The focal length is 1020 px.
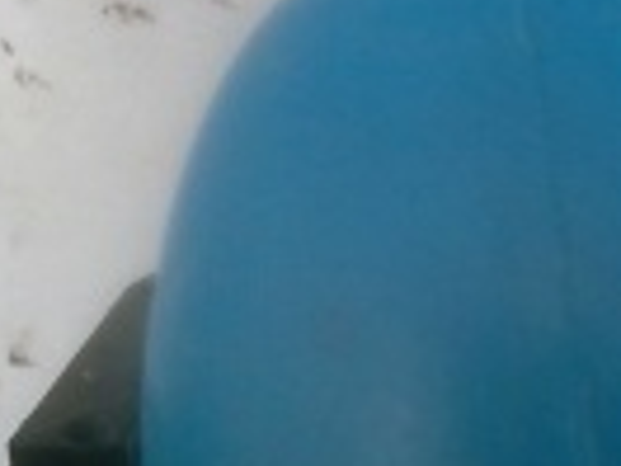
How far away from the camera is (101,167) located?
31.3 centimetres

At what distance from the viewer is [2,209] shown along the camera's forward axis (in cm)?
32.2

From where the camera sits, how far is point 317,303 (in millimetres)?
71

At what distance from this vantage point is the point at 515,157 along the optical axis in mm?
72

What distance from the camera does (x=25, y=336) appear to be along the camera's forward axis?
0.333m

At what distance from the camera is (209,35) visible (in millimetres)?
297

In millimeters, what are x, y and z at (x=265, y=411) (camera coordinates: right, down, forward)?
(-3, 12, 70)

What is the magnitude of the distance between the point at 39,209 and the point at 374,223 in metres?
0.262

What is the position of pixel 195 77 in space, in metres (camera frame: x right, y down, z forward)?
(-0.032, -0.045, 0.301)

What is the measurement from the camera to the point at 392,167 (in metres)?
0.074

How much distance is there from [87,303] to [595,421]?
10.91 inches

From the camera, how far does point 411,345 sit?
68mm

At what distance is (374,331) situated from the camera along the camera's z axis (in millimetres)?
69

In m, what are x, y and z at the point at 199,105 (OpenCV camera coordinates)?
(-0.031, -0.037, 0.304)
